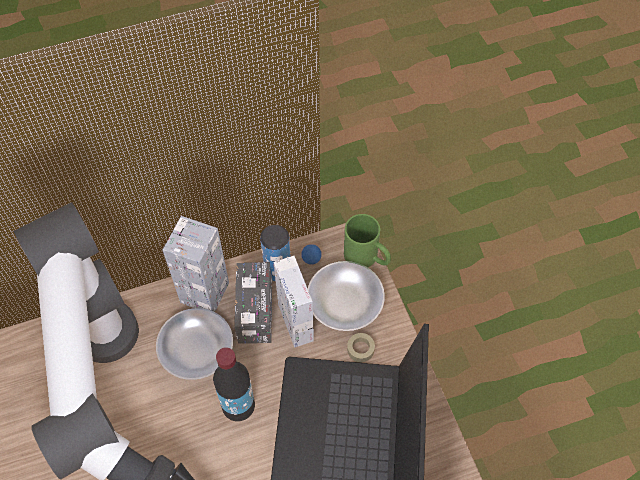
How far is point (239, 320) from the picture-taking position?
1.522m

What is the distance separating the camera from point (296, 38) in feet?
5.466

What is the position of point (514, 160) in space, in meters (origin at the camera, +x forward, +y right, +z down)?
(2.674, 0.614, -0.251)

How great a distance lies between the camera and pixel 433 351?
2351 millimetres

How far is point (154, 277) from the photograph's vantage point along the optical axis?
2242 millimetres

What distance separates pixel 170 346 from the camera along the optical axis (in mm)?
1574

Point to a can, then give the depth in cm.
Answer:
(274, 245), 153.7 cm

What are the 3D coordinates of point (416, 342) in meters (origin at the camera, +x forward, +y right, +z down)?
(1.420, 0.162, 0.172)

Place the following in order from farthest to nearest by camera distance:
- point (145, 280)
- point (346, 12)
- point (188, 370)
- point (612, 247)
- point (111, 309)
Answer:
point (346, 12), point (612, 247), point (145, 280), point (188, 370), point (111, 309)

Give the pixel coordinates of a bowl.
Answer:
(192,343)

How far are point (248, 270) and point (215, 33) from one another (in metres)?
0.446

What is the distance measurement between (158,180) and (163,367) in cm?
50.3

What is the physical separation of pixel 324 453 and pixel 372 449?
0.084 m

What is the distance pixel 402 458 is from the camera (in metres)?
1.394

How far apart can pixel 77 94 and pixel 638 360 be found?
164.3 centimetres

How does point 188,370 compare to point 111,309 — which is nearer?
point 111,309

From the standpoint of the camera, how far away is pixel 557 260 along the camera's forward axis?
2.493 meters

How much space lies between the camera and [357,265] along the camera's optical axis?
1.632 metres
